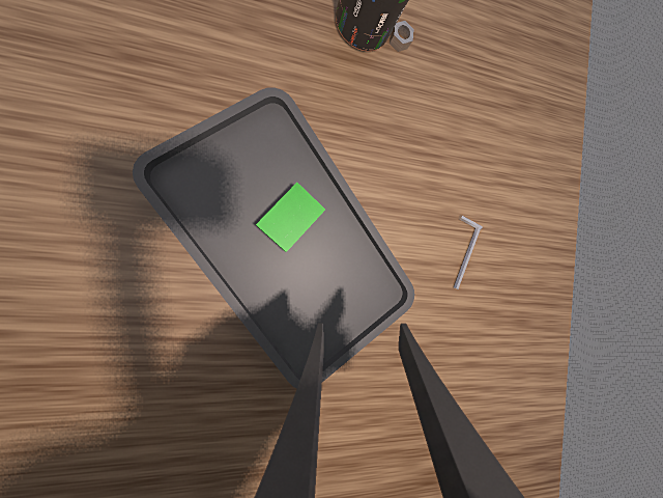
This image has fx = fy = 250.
Distance (the block at (290, 217), the spot at (627, 476)) (cm) = 281.8
Distance (the tray at (243, 264), the spot at (286, 263)) (cm) = 3.5
Distance (the hex key at (469, 249), the nut at (404, 32)) (cm) = 22.0
Distance (the spot at (233, 74), the spot at (659, 77)) (cm) = 289.2
Distance (the spot at (201, 264), the spot at (632, 172)) (cm) = 254.7
the spot at (627, 476) distance from viewpoint (cm) = 161.2
